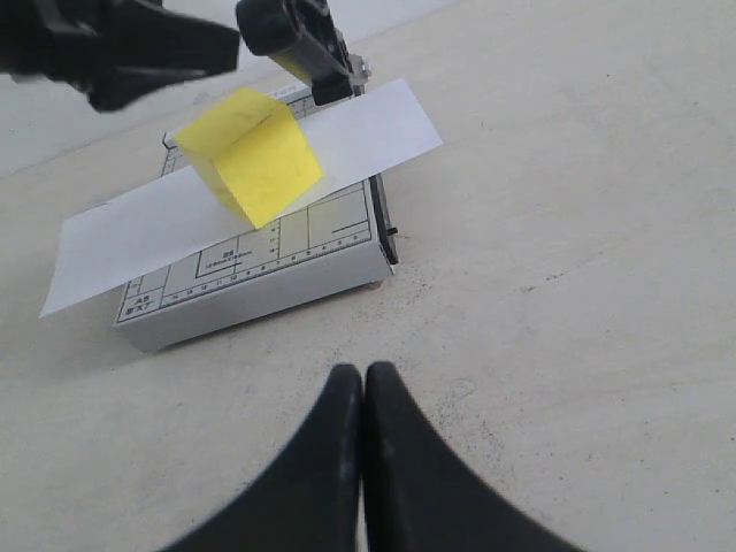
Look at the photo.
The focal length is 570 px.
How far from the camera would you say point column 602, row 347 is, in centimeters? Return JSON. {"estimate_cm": 27.8}
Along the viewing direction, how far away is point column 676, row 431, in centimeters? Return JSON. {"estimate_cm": 24.1}
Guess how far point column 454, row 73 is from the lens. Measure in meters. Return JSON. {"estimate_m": 0.506}
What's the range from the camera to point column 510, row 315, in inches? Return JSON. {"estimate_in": 12.2}
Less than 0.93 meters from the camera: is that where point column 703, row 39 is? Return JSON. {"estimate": true}
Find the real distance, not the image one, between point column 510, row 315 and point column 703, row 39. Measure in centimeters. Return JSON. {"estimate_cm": 27.0}
